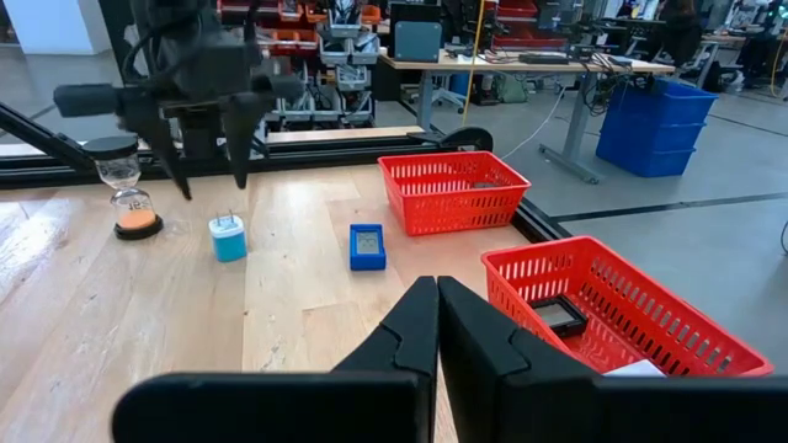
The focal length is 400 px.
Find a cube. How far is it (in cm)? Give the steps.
Pixel: (228, 236)
Endpoints: (224, 215), (233, 260)
Span in the image = √((233 - 224)² + (260 - 215)²) = 46 px
Actual span ≈ 4.5 cm
Depth = focal length × actual span / span in the image = 400 × 4.5 / 46 = 39.1 cm
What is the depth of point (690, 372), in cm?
26.9
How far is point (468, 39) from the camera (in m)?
2.353
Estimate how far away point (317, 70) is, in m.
2.063
